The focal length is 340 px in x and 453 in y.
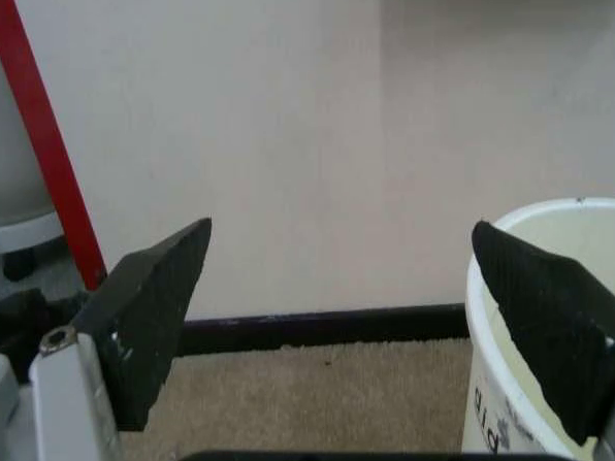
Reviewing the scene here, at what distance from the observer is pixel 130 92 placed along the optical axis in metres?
0.421

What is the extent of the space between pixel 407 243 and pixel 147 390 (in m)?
0.451

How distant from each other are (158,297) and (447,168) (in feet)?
1.419

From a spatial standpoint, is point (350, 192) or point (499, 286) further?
point (350, 192)

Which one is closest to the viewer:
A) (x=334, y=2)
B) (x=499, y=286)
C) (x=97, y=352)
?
(x=97, y=352)

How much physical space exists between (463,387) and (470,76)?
0.332 metres

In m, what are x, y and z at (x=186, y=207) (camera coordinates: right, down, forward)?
(-0.172, -0.024, 0.480)

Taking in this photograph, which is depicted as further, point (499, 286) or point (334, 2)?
point (334, 2)

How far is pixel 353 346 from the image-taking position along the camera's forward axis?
554 mm

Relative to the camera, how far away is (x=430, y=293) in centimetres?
52.9

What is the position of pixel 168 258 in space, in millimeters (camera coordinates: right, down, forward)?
(-40, 6, 96)

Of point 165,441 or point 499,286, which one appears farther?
point 165,441

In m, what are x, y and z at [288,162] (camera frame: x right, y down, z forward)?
(-0.025, -0.069, 0.451)

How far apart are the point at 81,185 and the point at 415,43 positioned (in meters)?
0.466

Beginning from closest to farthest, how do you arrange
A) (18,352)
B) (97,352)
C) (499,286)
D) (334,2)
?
(97,352) < (499,286) < (334,2) < (18,352)

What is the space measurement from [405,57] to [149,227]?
39.3 cm

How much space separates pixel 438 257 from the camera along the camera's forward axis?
502 mm

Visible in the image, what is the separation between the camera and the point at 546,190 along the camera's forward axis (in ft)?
1.496

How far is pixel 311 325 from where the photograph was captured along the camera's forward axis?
549mm

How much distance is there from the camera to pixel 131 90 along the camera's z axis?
1.376 ft

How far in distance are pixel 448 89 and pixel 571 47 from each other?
5.64 inches

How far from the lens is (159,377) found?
91mm

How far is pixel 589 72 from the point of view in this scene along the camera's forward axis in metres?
0.397
